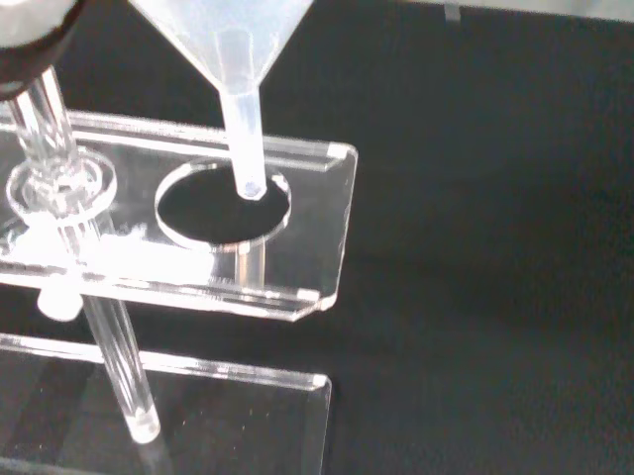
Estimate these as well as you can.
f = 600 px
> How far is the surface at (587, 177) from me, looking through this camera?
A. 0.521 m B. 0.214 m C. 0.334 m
A
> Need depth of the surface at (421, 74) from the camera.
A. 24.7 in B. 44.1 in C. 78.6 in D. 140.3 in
A
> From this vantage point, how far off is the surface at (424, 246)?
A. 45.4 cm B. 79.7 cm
A
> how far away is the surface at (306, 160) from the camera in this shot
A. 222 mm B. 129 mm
A
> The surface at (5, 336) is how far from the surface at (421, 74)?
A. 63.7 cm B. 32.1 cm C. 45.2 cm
C
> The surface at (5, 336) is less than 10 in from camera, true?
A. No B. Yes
A
